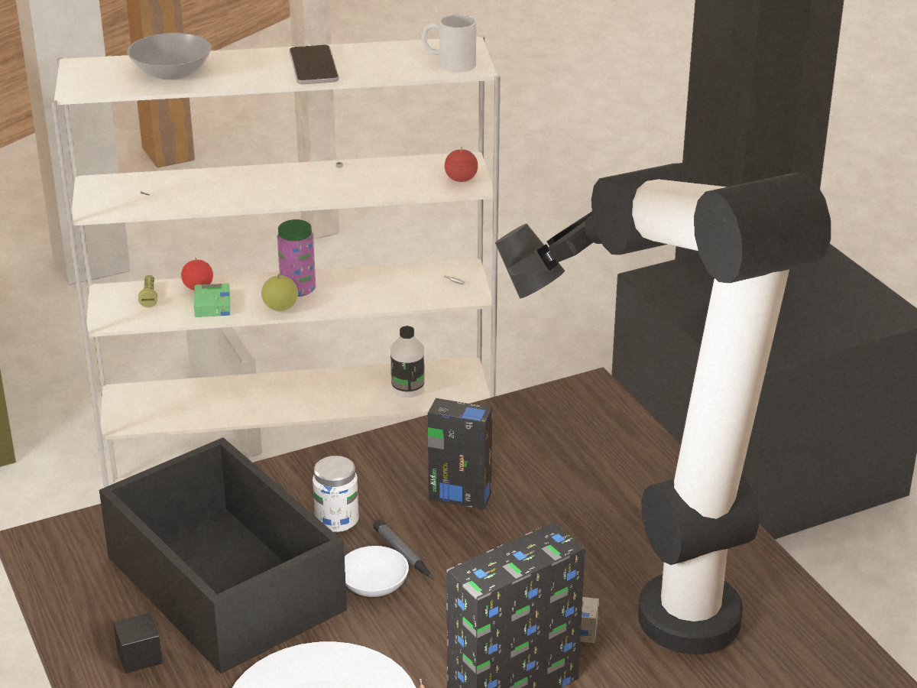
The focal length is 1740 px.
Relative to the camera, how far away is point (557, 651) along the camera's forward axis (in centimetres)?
219.5

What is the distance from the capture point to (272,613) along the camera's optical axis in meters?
2.27

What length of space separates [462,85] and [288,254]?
2.27m

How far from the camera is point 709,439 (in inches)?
83.04

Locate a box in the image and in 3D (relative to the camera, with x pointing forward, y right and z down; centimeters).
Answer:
(516, 614), at (211.1, 7.1, 32.8)

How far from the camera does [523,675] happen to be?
217.6 cm

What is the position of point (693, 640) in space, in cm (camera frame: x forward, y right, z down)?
(227.1, 30.7, 38.7)

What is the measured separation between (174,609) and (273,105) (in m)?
3.34

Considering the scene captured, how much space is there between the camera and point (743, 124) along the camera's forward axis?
3.43 metres

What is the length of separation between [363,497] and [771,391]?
113.7 centimetres

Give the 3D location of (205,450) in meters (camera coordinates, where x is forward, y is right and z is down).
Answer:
(2.467, -0.359, 0.151)

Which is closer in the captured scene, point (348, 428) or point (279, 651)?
point (279, 651)

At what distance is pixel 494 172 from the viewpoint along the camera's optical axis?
3.32 metres

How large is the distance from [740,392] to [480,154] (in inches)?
60.43

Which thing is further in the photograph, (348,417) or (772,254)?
(348,417)

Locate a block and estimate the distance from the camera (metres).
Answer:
(137, 643), 2.238 metres

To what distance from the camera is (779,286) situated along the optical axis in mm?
1961

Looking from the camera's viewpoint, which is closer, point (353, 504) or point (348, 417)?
point (353, 504)

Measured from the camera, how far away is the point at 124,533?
2.37m
